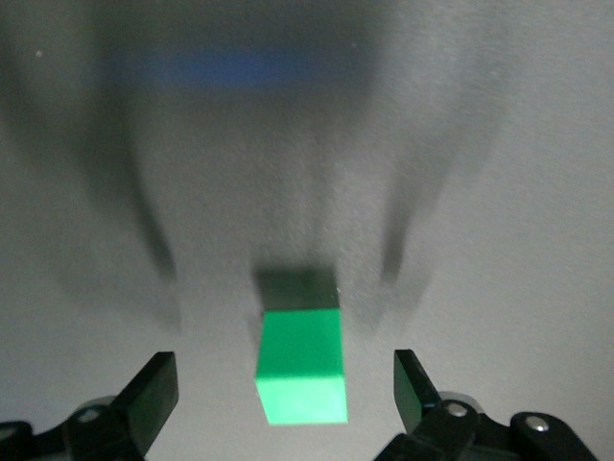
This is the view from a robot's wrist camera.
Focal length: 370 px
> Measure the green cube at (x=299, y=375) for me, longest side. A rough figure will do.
5 cm
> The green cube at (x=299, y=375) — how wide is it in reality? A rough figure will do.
3 cm
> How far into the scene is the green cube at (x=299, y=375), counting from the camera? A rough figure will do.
14 cm
